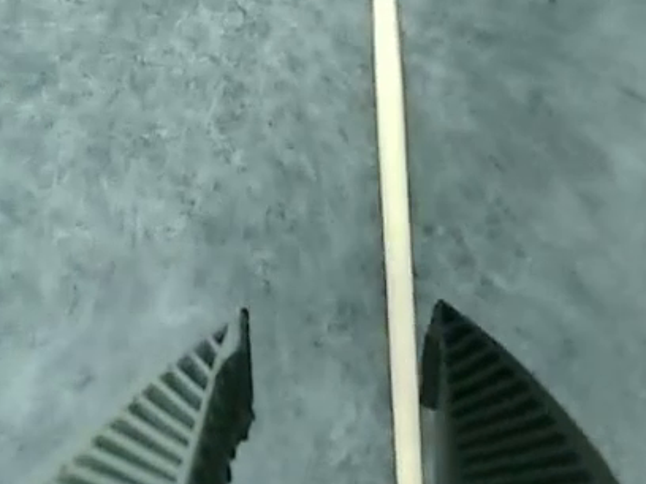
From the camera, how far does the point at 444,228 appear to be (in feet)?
0.617

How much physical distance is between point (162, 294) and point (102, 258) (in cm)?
1.7

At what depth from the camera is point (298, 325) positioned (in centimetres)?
17.7

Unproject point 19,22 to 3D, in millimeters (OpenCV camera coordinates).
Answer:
(-69, -50, 164)

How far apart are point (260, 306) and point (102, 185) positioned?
4.7 centimetres

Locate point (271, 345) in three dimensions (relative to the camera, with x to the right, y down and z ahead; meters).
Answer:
(-0.013, 0.026, 0.178)

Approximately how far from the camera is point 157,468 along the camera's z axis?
0.093 metres

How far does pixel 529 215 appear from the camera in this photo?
193mm

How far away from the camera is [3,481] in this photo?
164mm

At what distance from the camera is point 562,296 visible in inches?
7.71

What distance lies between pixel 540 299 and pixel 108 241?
113 mm

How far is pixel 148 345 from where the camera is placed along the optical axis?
168 mm

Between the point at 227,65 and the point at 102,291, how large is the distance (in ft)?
0.202

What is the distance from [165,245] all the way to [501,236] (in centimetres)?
8.7

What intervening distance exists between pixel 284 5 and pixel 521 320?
102 mm

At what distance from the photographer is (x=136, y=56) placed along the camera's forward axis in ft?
0.554

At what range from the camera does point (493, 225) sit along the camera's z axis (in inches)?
7.51

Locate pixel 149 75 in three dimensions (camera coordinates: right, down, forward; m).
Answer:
(-0.041, -0.039, 0.170)
